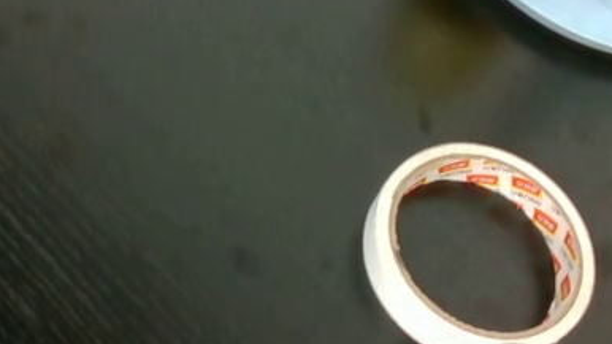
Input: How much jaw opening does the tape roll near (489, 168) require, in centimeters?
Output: The tape roll near (489, 168) measures 8.7 centimeters across.
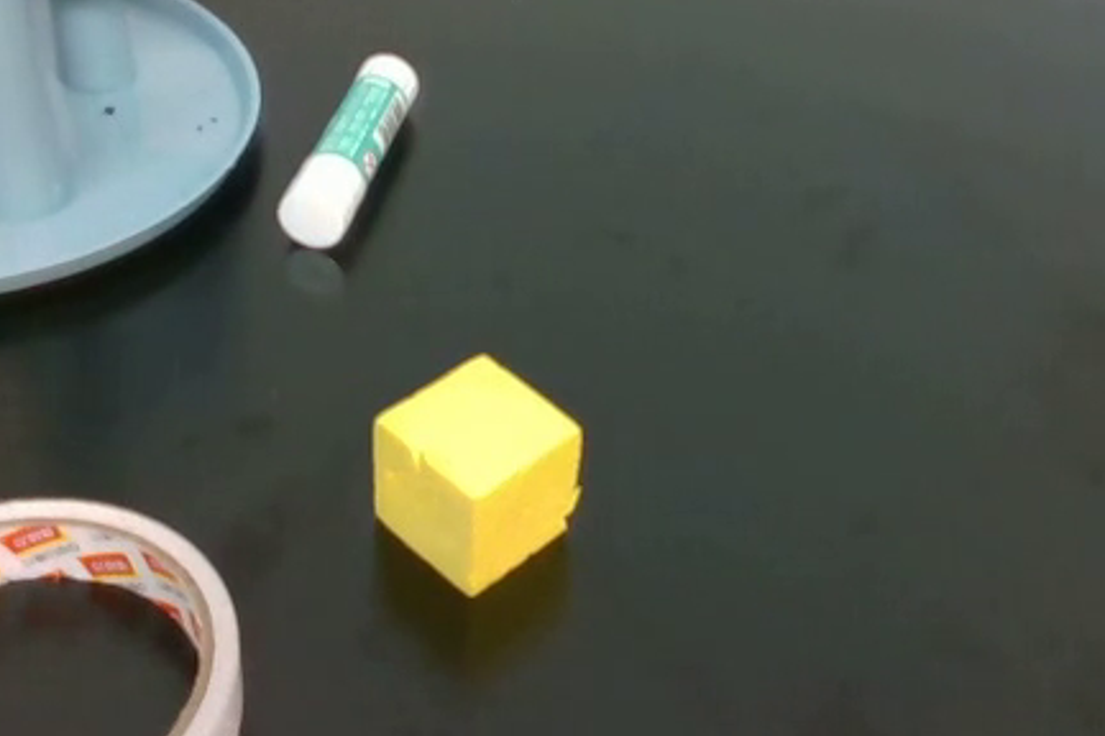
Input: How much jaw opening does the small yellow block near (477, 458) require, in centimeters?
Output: The small yellow block near (477, 458) measures 5.1 centimeters across.
